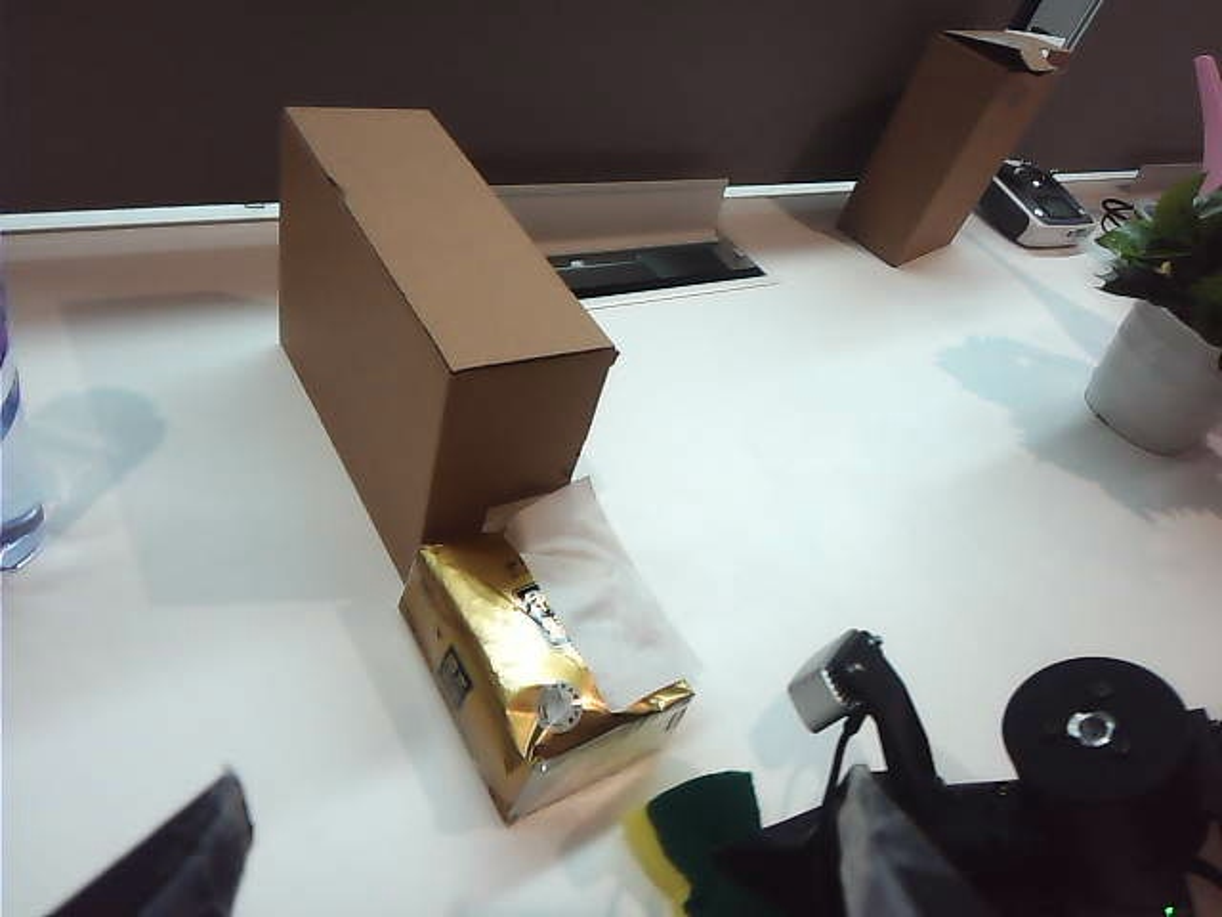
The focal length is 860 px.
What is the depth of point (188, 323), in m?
0.606
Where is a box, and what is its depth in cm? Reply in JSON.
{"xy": [451, 367], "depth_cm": 38.5}
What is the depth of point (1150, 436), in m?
0.899
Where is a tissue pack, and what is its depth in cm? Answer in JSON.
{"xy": [541, 730], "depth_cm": 40.3}
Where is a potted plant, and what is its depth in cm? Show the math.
Position in the image: (1156, 383)
Endpoints: (1154, 211), (1154, 449)
Size in the image = 449 - 211 = 238 px
Real size ≈ 24.1 cm
Depth = focal length · real size / size in the image = 860 · 24.1 / 238 = 87.1 cm
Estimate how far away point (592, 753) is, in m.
0.423
